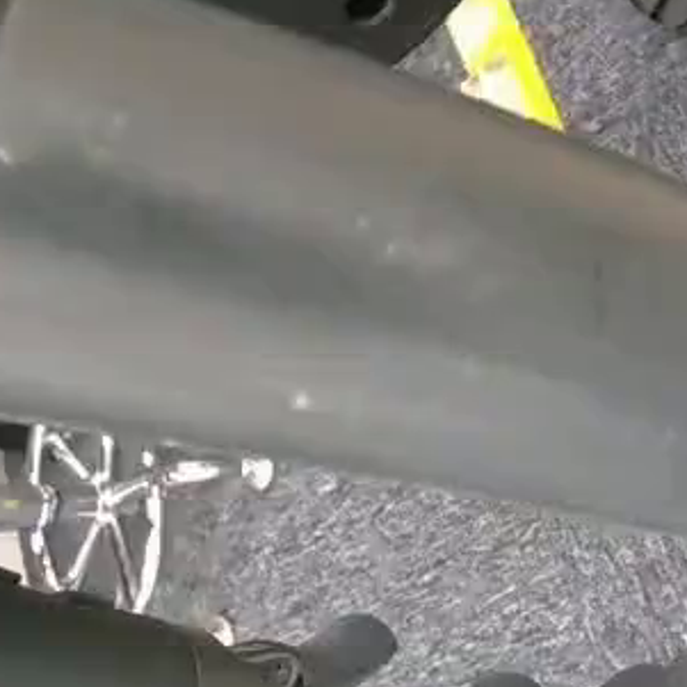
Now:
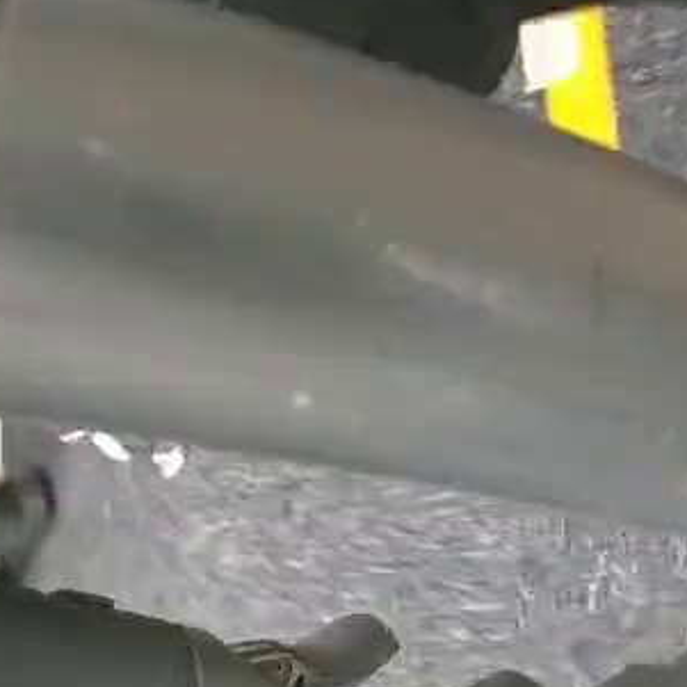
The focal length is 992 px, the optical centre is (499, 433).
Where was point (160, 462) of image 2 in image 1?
hidden
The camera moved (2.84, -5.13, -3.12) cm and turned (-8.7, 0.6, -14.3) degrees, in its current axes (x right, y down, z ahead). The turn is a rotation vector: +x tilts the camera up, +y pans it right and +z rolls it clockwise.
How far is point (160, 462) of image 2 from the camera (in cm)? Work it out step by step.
In image 1: hidden, so can't triangulate
Depth by eye ≈ 109.2 cm
